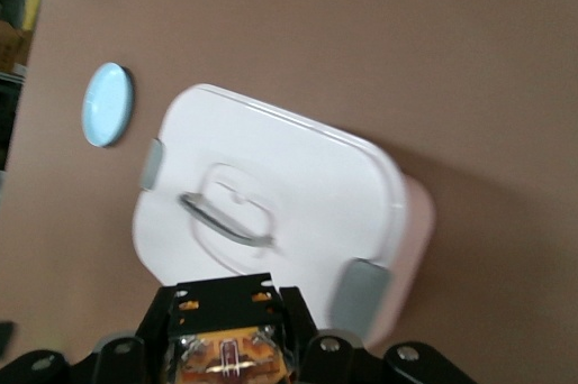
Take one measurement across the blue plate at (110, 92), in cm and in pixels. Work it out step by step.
Physical size ~ 18.0 cm
Edge pixels: (98, 145), (117, 65)
Size in the image = sqrt((117 - 98)**2 + (145 - 65)**2) = 82 px
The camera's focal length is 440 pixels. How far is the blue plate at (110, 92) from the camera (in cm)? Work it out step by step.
Distance = focal length * physical size / size in the image = 440 * 18.0 / 82 = 96.6 cm
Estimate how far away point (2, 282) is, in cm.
127.5
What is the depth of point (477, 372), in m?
0.411
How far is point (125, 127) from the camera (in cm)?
91.7
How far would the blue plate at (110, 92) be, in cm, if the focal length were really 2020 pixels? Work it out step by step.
Distance = focal length * physical size / size in the image = 2020 * 18.0 / 82 = 443.4 cm
